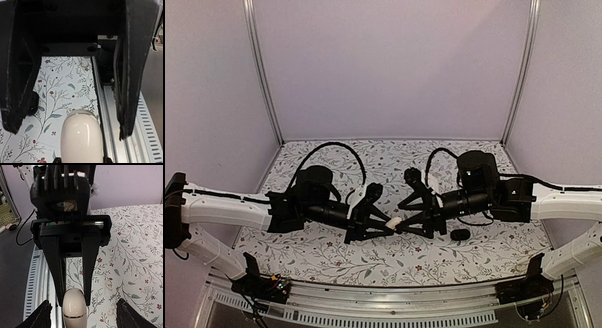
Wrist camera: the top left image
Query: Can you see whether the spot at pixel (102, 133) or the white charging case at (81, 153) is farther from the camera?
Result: spot at pixel (102, 133)
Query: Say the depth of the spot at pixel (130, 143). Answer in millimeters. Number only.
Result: 326
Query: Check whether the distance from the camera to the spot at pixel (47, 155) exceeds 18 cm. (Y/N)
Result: Y
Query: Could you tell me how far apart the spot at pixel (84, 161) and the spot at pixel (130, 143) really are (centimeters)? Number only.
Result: 29.0
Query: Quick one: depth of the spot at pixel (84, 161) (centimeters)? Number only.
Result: 7.2
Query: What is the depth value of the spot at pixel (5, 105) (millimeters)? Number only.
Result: 78
